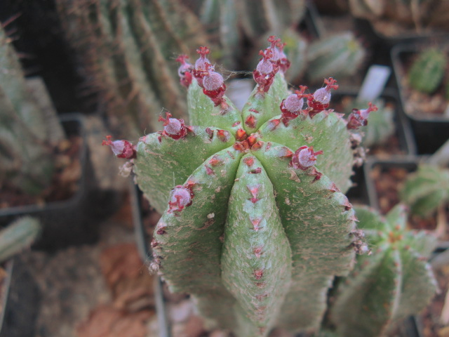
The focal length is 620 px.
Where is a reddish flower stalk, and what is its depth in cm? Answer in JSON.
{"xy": [321, 97], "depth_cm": 21.9}
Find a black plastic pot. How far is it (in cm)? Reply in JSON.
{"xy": [393, 38], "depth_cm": 44.2}
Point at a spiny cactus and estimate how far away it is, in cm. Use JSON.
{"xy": [428, 70], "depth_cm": 41.0}
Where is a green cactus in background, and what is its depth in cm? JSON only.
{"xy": [334, 57], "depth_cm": 39.3}
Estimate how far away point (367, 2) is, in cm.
43.3
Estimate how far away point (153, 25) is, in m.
0.317
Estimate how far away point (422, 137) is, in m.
0.413
